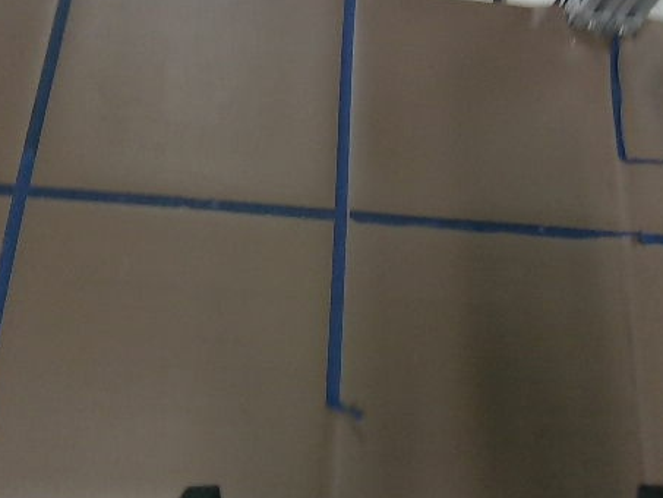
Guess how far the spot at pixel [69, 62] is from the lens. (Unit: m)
Relative to the camera, the spot at pixel [69, 62] sits at a depth of 0.536 meters.

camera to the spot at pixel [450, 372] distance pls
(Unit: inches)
Seen from the camera, the spot at pixel [450, 372] lies at a depth of 19.5 inches.

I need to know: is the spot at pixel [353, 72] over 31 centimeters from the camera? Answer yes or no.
Yes.

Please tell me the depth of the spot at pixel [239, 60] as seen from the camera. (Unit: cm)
The spot at pixel [239, 60] is at a depth of 54.5 centimeters.

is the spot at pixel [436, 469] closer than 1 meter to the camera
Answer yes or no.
Yes.

